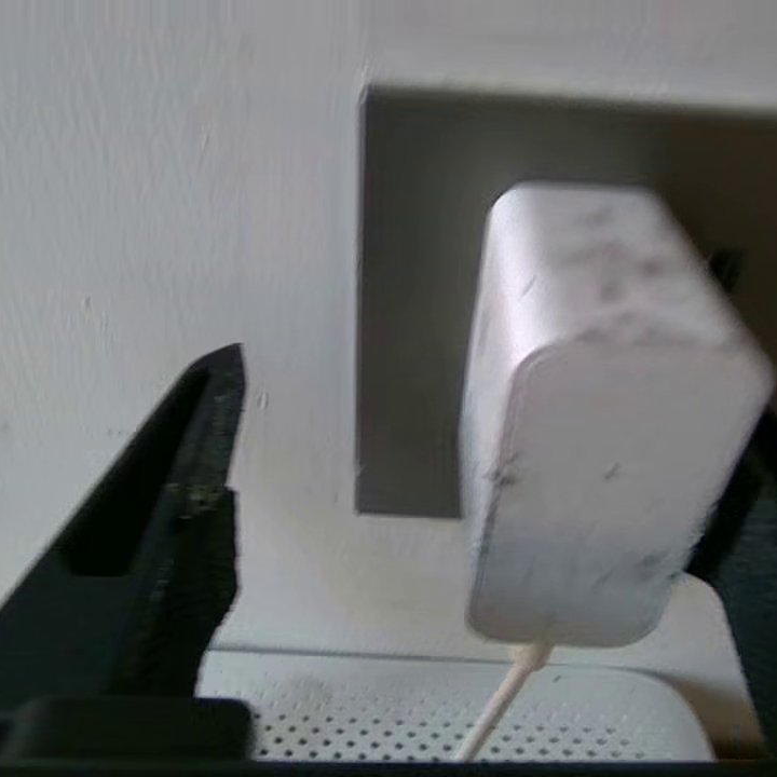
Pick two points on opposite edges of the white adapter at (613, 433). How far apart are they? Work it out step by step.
Actual size ≈ 7.0 cm
Edges: (589, 644), (641, 190)
Apparent size = √((641 − 589)² + (644 − 190)²) = 457 px
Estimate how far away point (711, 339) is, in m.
0.077
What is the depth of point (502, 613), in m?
0.105
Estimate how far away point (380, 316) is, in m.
0.126
